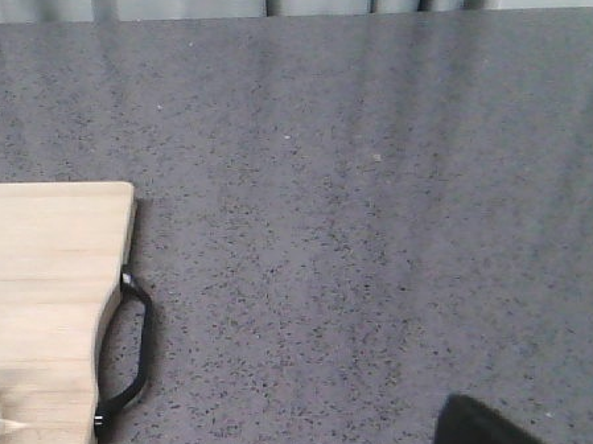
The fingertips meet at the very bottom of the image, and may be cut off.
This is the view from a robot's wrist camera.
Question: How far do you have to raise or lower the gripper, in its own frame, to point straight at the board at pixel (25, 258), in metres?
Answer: down by 0.061 metres

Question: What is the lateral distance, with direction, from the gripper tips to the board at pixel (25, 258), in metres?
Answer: left by 0.108 metres

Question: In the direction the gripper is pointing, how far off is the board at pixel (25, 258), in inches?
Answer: 10.7 inches

